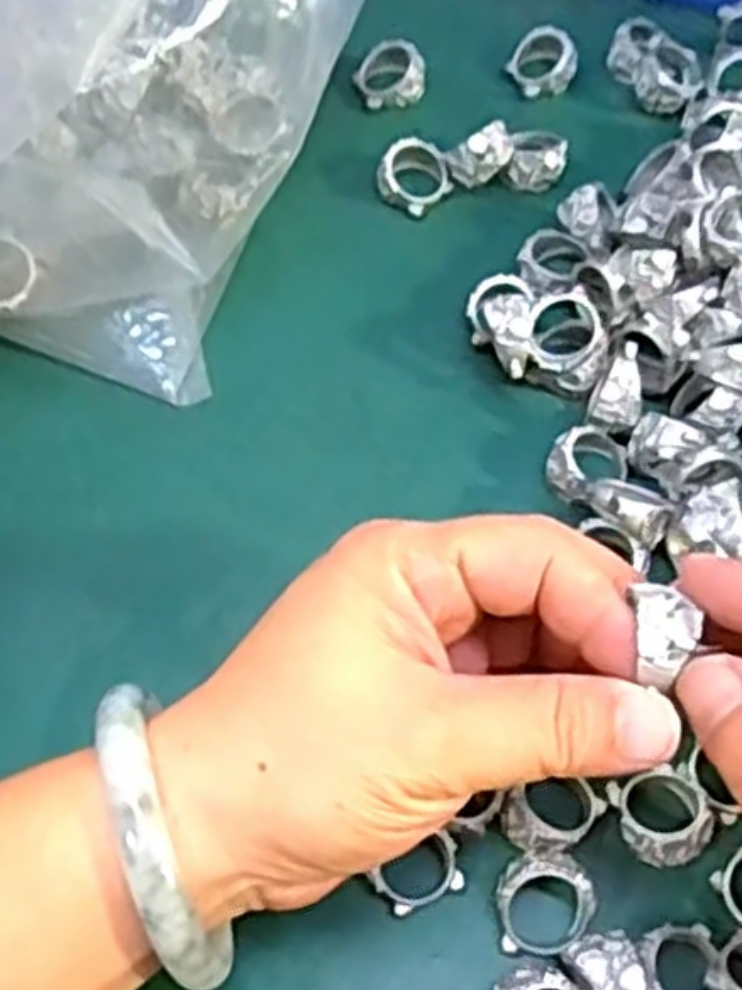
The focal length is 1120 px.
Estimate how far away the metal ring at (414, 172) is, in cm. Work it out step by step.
Edges: (385, 151), (440, 201)
Physical size ≈ 2.7 cm
Size in the image = √((440 − 385)² + (201 − 151)²) = 74 px
Depth = focal length × physical size / size in the image = 1120 × 2.7 / 74 = 40.9 cm
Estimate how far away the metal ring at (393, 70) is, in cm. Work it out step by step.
Edges: (352, 75), (426, 75)
Physical size ≈ 2.8 cm
Size in the image = 426 − 352 = 74 px
Depth = focal length × physical size / size in the image = 1120 × 2.8 / 74 = 42.4 cm
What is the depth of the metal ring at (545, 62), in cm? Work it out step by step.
Edges: (538, 26), (538, 98)
Physical size ≈ 2.7 cm
Size in the image = 98 − 26 = 72 px
Depth = focal length × physical size / size in the image = 1120 × 2.7 / 72 = 42.0 cm
